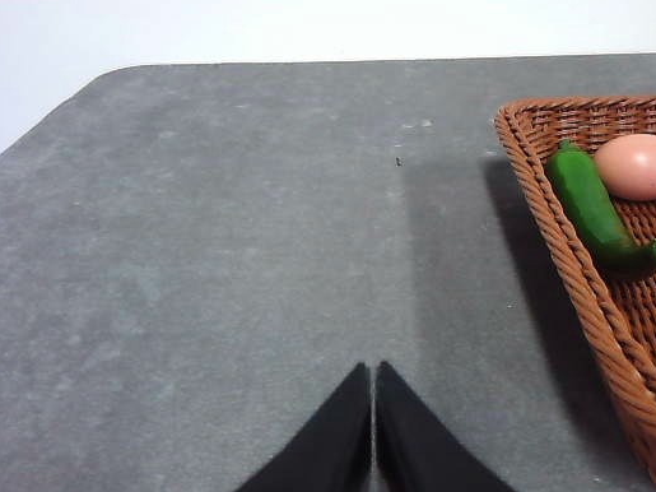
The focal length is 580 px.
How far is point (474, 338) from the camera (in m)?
0.297
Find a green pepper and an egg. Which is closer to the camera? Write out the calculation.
Green pepper: at (600, 210), depth ≈ 32.6 cm
Egg: at (642, 167), depth ≈ 36.2 cm
Comparison: 32.6 < 36.2
Closer to the camera: green pepper
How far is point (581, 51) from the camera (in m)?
0.704
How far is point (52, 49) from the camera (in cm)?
68.8
